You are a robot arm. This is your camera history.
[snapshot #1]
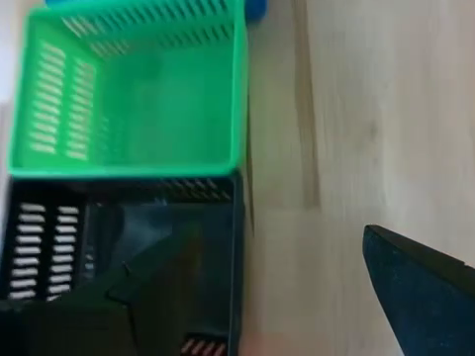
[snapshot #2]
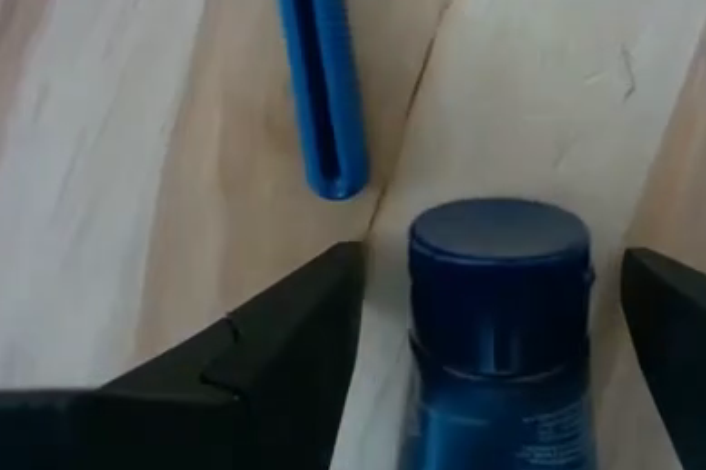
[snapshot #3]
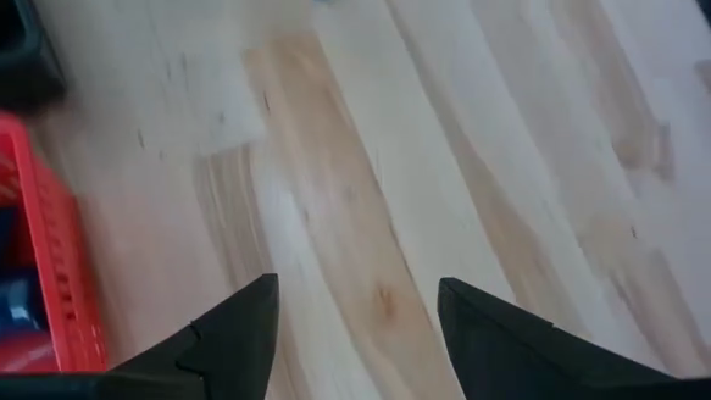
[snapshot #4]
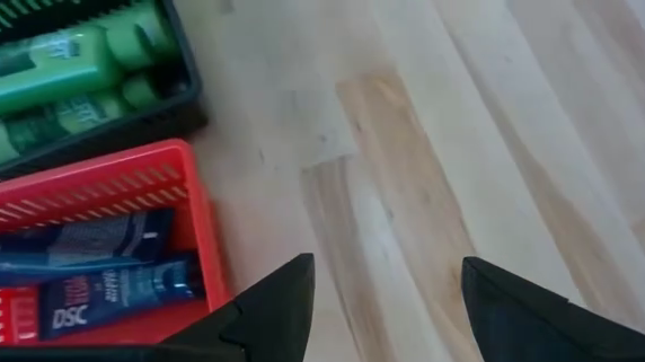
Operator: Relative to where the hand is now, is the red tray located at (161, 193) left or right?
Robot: left
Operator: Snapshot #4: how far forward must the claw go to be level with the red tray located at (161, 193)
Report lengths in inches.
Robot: 4.1
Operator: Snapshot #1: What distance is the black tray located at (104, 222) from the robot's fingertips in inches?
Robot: 7.9
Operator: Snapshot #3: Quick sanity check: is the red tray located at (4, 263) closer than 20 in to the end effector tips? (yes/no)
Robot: Yes
